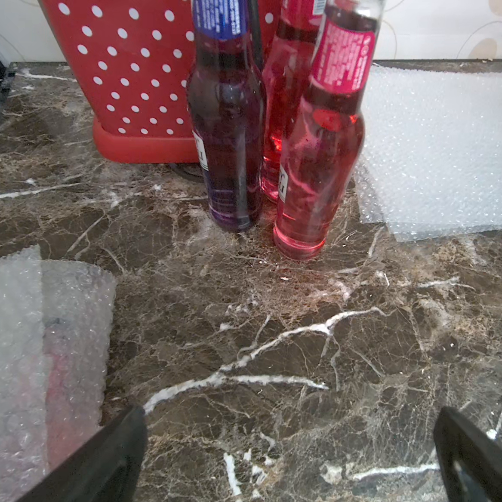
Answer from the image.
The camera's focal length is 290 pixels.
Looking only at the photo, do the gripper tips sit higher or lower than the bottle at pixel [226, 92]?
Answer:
In the photo, the gripper tips appear lower than the bottle at pixel [226, 92].
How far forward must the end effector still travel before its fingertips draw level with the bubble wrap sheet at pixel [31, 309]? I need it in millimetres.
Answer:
About 91 mm.
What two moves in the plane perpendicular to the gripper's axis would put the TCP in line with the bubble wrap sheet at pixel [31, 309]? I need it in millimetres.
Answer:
Shift 168 mm to the left and 24 mm down.
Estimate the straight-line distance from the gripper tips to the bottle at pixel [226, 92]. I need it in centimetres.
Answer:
That's about 17.0 cm.
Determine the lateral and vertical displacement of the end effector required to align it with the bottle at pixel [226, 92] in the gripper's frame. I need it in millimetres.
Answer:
The alignment correction needed for the bottle at pixel [226, 92] in the gripper's frame is 39 mm to the left and 93 mm up.
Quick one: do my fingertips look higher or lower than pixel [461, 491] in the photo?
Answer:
The fingertips are higher in the photo.
